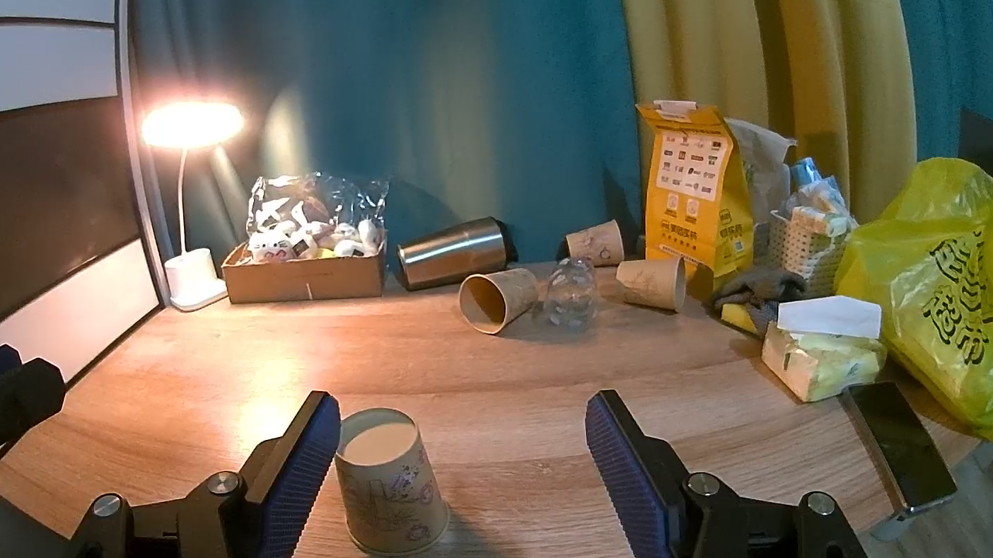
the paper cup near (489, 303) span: 4 inches
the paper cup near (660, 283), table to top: 3 inches
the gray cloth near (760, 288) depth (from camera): 16 inches
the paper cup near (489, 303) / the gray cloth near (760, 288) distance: 13 inches
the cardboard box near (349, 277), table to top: 2 inches
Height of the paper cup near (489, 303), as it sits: 2 inches
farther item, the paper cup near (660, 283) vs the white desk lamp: the white desk lamp
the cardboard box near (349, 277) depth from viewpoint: 24 inches
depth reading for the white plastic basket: 16 inches
